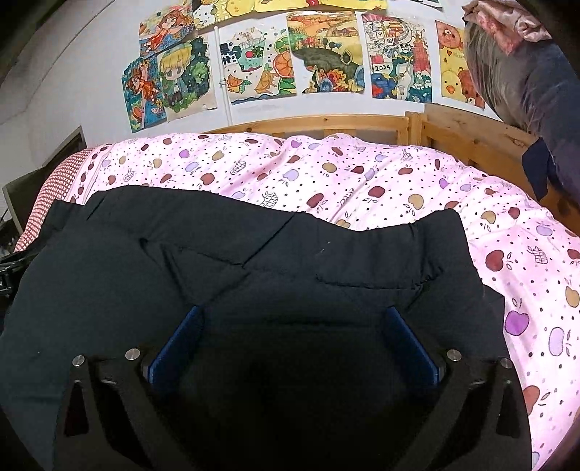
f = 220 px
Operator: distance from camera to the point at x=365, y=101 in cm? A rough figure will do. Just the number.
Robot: 67
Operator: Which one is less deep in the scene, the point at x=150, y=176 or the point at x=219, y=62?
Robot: point at x=150, y=176
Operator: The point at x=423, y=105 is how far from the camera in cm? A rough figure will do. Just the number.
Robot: 64
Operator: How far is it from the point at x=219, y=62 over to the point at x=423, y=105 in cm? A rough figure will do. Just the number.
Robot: 81
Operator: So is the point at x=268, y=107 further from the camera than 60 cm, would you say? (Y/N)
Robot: Y.
